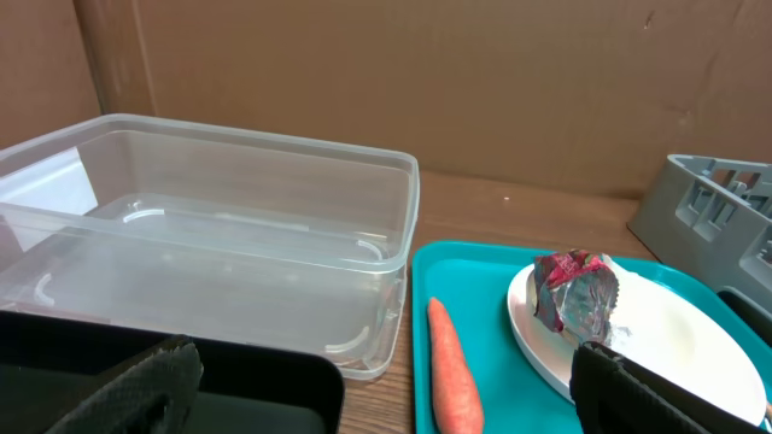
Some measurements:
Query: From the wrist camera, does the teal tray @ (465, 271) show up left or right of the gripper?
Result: Right for the teal tray @ (465, 271).
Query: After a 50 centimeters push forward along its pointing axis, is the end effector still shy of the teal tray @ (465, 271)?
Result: no
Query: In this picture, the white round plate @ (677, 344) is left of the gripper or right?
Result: Right, judging by the image.
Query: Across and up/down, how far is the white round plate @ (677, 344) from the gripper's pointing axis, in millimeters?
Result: Aligning the claw with the white round plate @ (677, 344) in the end effector's frame takes 233 millimeters right and 155 millimeters down.
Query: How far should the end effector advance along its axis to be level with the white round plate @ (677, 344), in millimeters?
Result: The white round plate @ (677, 344) is 165 millimeters ahead.
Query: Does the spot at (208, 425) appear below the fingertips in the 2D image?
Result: Yes.
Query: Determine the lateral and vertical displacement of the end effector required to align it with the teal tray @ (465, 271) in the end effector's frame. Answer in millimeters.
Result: The alignment correction needed for the teal tray @ (465, 271) in the gripper frame is 78 millimeters right and 149 millimeters down.
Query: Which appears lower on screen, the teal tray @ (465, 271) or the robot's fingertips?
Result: In the photo, the robot's fingertips appear lower than the teal tray @ (465, 271).
